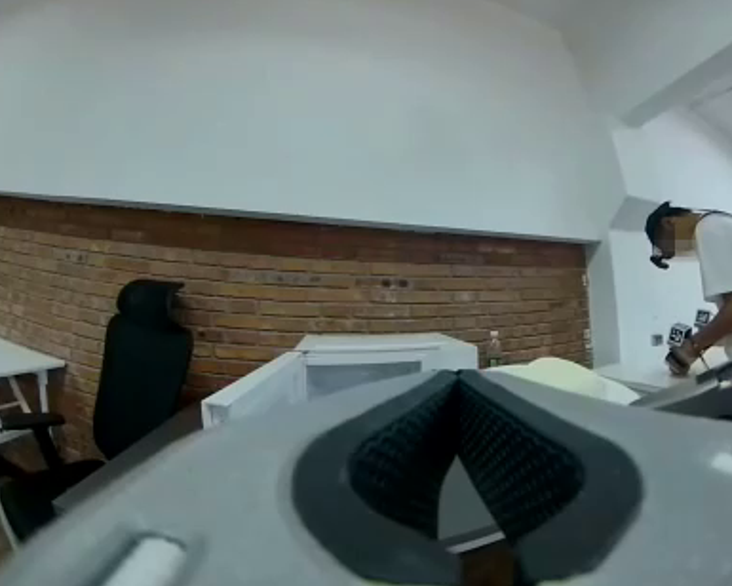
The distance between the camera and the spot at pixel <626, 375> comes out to 86.3 cm.
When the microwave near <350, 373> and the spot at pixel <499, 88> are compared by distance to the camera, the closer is the microwave near <350, 373>.
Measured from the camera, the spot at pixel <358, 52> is 113.4 cm away.
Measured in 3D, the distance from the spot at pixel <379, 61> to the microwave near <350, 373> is 136.0 cm.
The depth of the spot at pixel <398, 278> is 124.5 cm.
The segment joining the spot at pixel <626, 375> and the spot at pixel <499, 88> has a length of 157.6 cm.
